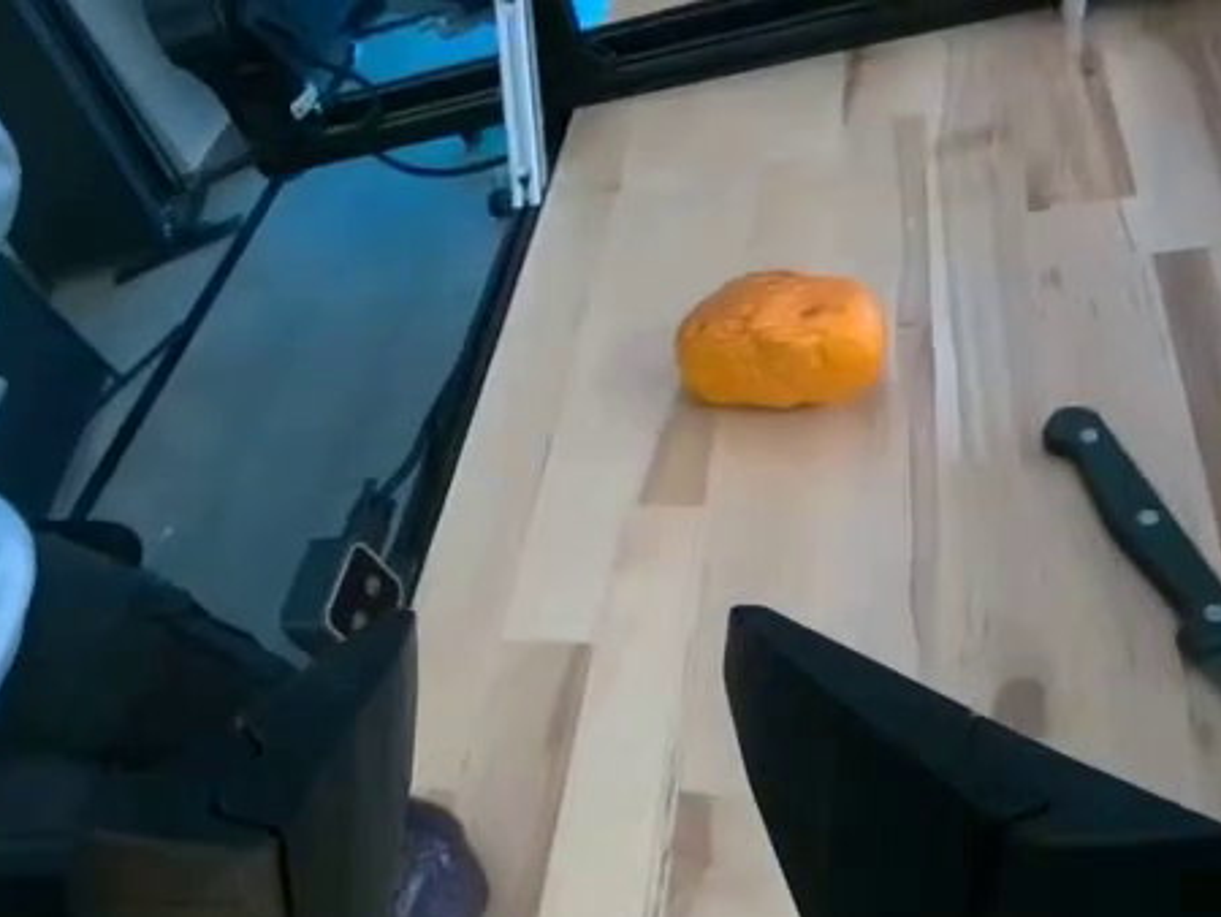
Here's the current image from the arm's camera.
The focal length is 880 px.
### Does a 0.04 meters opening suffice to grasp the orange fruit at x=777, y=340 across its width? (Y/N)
N

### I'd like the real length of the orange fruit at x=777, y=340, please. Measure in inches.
Around 3.5 inches, longest side.

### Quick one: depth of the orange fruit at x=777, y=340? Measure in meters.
Around 0.373 meters.

